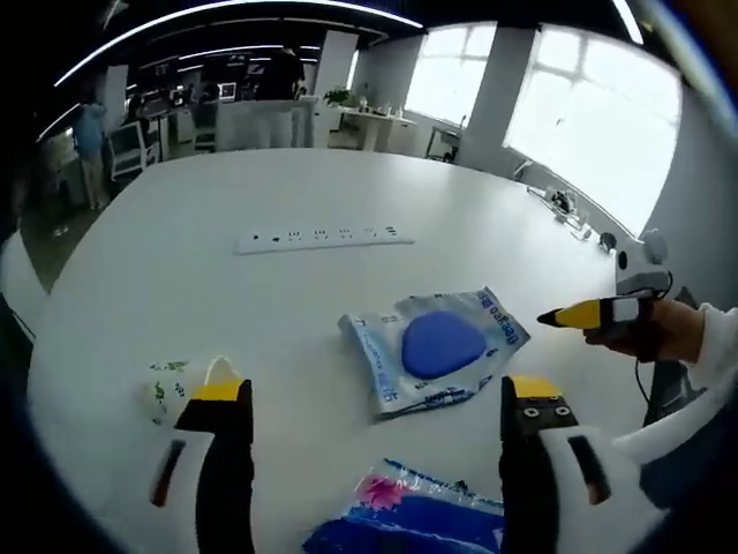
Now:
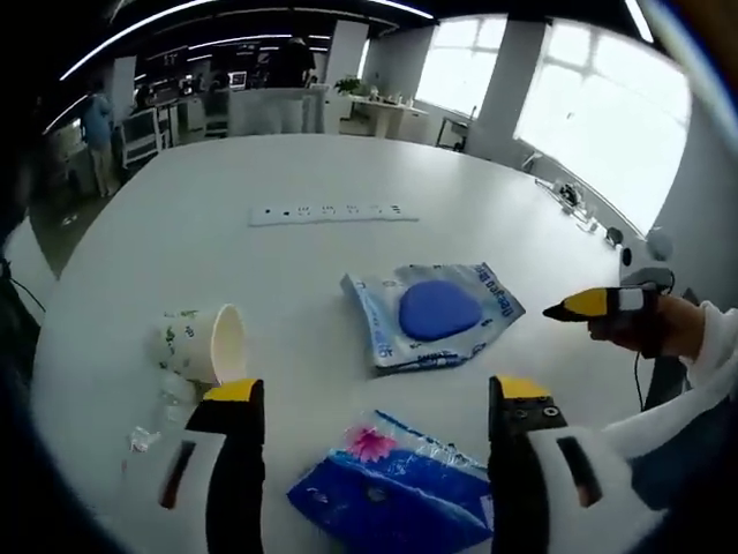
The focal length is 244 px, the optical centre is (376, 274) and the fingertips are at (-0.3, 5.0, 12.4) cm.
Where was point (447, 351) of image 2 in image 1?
[454, 387]
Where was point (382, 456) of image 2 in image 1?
[395, 504]
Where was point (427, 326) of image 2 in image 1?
[431, 362]
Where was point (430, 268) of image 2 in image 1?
[431, 298]
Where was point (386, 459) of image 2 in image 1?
[399, 507]
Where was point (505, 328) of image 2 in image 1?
[510, 356]
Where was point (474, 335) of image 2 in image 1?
[480, 367]
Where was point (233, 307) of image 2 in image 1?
[224, 359]
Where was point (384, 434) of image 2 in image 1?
[395, 481]
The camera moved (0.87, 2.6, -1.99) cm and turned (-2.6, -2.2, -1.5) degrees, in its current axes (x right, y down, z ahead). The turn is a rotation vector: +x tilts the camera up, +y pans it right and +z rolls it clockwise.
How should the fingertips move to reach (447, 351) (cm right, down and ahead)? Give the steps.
In image 1: (454, 387)
Lens distortion: too large to triangulate
Depth ≈ 24.0 cm
Right of the camera ≈ 7.6 cm
Down from the camera ≈ 8.1 cm
Offset = (right, down, depth) - fingertips = (7.6, 8.1, 24.0) - (-0.3, 5.0, 12.4) = (7.9, 3.1, 11.6) cm
Would the fingertips close on that exact spot? no
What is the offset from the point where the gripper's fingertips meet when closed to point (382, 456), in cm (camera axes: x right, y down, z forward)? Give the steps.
In image 1: (395, 504)
Lens distortion: too large to triangulate
Depth ≈ 14.1 cm
Right of the camera ≈ 0.4 cm
Down from the camera ≈ 13.3 cm
Offset = (right, down, depth) - fingertips = (0.4, 13.3, 14.1) - (-0.3, 5.0, 12.4) = (0.7, 8.3, 1.7) cm
Would the fingertips close on that exact spot? no
